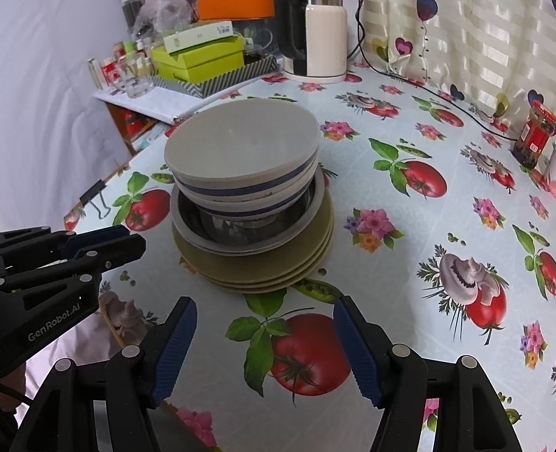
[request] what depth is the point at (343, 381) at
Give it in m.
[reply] The point at (343, 381) lies at roughly 0.159 m from the camera.
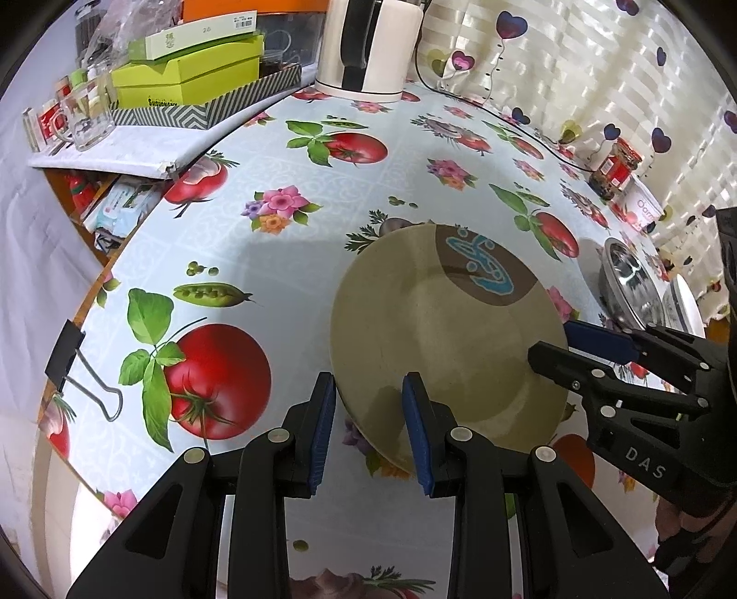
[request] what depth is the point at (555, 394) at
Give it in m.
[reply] The point at (555, 394) lies at roughly 0.135 m from the camera.
